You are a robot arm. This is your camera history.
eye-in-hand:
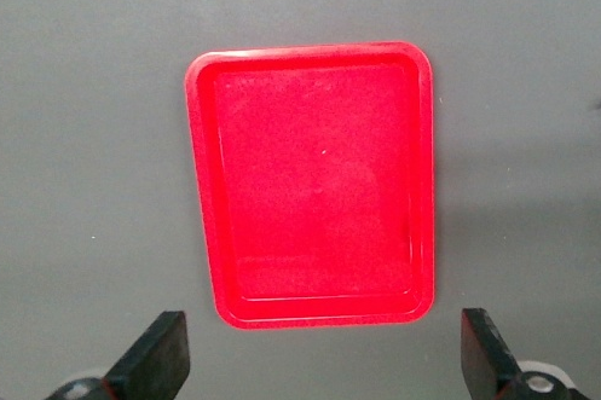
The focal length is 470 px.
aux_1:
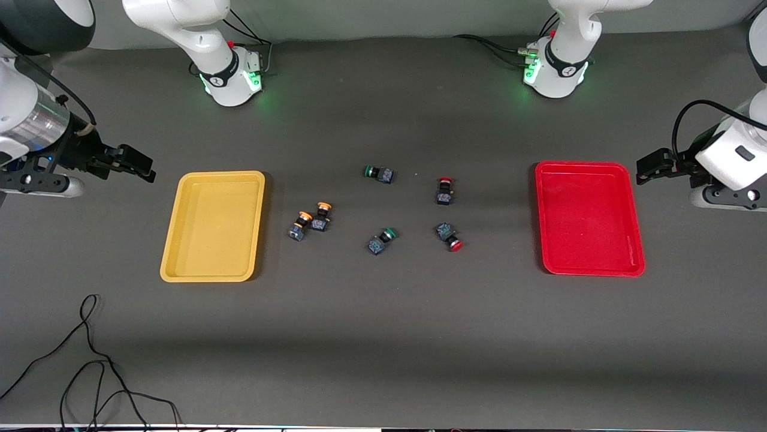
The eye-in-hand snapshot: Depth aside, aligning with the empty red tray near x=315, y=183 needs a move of 3.8 centimetres left and 0.5 centimetres up.
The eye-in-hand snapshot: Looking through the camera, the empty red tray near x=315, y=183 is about 55.2 centimetres away.
